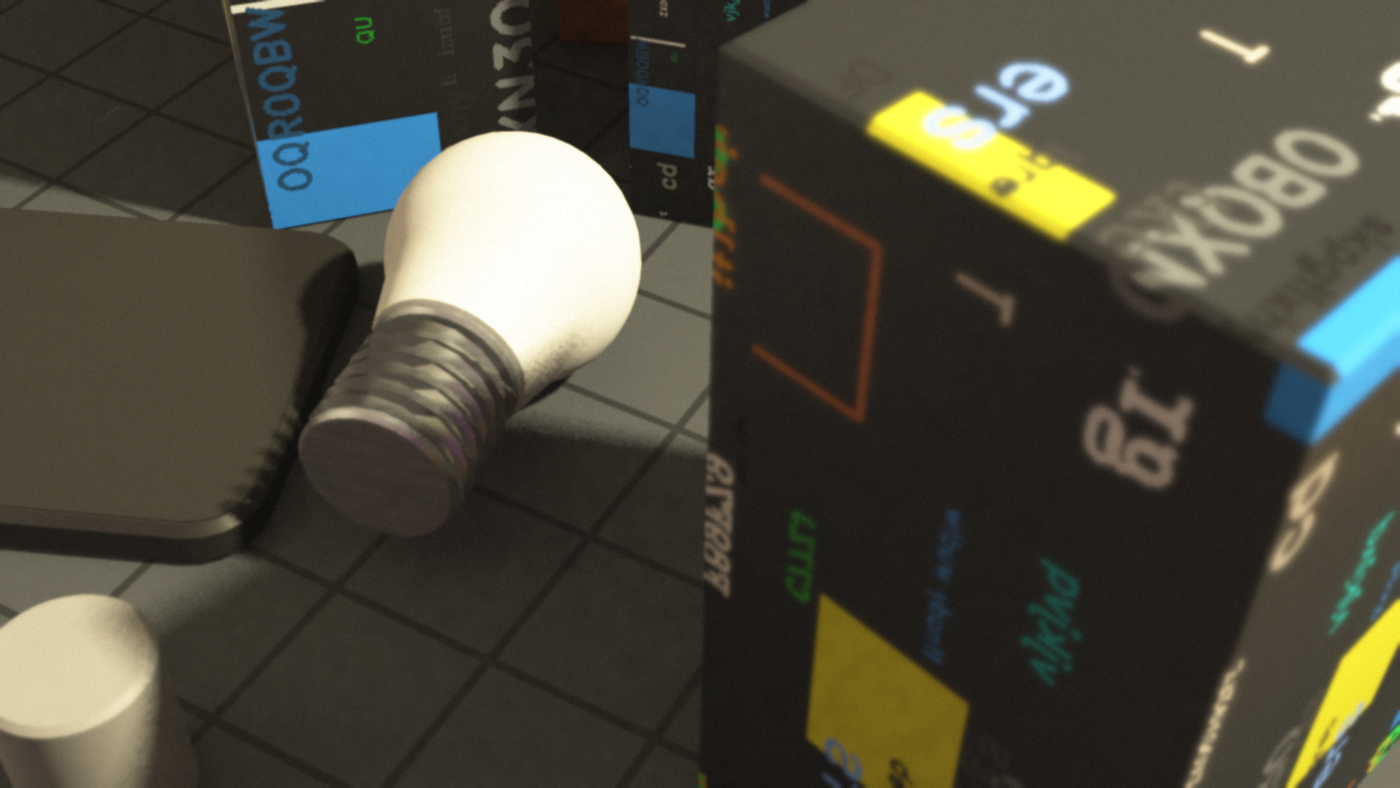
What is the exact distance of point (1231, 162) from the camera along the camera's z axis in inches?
5.44

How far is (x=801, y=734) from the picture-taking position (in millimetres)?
201

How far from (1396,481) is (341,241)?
0.21m

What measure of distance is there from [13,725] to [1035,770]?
122mm

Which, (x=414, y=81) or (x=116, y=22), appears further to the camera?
(x=116, y=22)

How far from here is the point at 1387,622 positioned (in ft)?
0.61

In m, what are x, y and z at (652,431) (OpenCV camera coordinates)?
(-0.008, 0.006, 0.285)

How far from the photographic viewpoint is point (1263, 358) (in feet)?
0.40

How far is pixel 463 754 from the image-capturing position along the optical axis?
23.8 cm

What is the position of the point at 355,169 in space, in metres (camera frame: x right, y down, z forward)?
(-0.065, -0.042, 0.319)

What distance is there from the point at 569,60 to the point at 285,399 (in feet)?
0.41

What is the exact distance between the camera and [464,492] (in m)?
0.25

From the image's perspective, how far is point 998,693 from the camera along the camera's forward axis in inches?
6.59

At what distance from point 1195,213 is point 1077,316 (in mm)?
12

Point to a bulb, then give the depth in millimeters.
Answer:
(471,324), 255 millimeters

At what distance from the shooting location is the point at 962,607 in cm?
16.5

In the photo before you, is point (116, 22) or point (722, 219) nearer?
point (722, 219)

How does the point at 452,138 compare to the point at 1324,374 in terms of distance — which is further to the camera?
the point at 452,138
